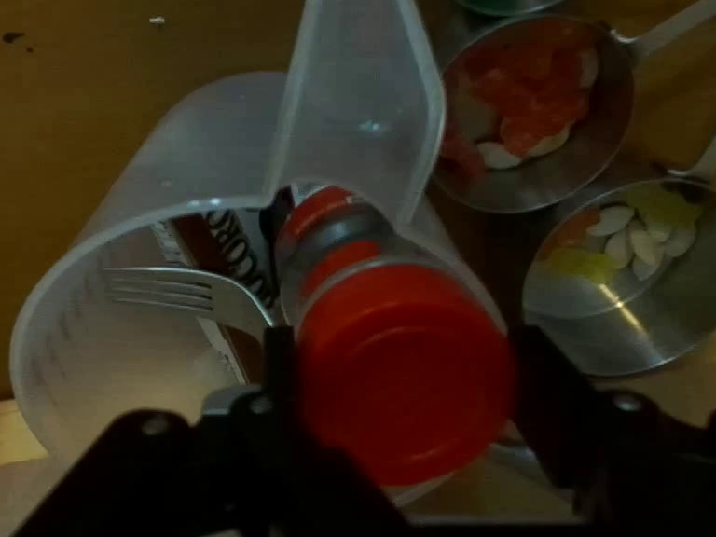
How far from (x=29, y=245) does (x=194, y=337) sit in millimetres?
101

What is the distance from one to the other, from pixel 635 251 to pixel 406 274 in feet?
0.636

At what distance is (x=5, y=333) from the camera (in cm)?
32.6

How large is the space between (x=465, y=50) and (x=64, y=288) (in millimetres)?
147

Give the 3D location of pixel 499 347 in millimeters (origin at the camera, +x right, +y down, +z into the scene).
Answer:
(31, 17, 155)

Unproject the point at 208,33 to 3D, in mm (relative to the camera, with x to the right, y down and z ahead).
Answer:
(-55, -87, 249)

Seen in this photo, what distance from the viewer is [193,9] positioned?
24.4cm

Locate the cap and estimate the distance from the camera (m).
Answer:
[406, 376], 0.150 m

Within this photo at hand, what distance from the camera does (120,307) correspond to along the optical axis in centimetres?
22.6

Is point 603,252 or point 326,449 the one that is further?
point 603,252

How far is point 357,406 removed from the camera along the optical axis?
15.0 centimetres

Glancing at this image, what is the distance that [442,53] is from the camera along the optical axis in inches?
9.28

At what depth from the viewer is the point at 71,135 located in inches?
10.55

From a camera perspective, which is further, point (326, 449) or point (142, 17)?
point (142, 17)

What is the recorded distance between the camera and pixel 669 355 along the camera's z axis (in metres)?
0.304

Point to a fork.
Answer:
[183,288]

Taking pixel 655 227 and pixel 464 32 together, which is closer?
pixel 464 32

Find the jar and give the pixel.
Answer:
[230,138]

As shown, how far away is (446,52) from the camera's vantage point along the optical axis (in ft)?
0.768

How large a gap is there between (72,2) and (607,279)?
0.254 metres

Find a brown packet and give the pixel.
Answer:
(238, 250)
